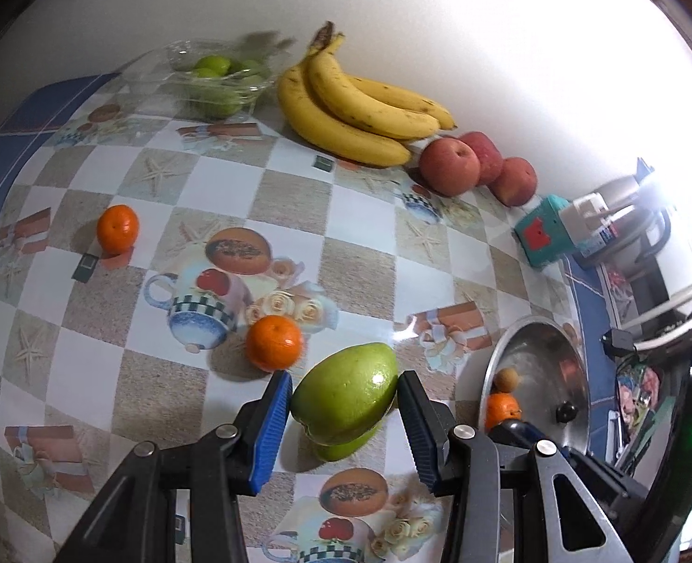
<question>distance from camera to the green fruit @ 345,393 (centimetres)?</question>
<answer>10.2 cm</answer>
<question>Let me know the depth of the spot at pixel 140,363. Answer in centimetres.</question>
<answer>15.2 cm</answer>
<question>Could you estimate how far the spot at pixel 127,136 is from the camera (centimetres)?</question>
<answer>21.3 cm</answer>
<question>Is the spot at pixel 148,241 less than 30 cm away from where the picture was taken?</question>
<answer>yes</answer>
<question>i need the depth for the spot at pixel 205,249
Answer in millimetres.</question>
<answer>202 mm</answer>
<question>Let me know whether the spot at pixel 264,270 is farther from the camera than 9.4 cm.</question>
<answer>yes</answer>
